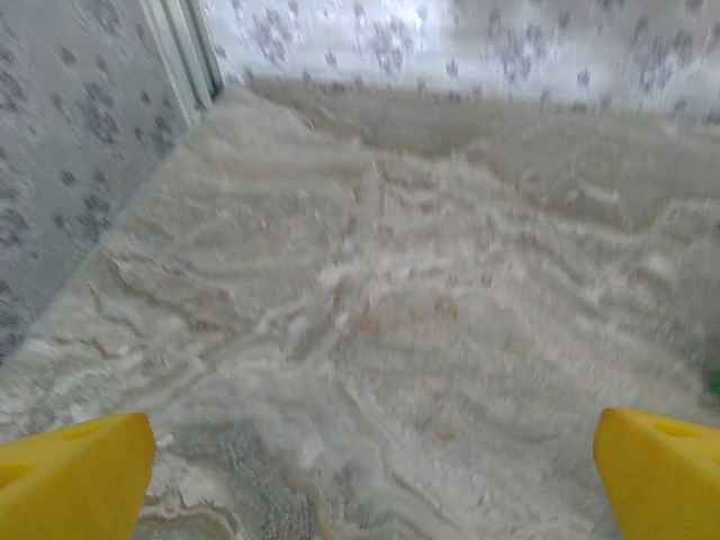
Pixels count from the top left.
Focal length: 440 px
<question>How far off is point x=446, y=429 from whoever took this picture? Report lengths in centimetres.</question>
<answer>21.6 cm</answer>
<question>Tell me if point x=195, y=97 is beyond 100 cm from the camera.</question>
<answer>no</answer>
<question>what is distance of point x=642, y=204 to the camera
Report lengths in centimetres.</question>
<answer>30.9 cm</answer>
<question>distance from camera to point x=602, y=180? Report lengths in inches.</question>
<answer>12.8 in</answer>
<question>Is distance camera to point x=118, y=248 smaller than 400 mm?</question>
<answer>yes</answer>
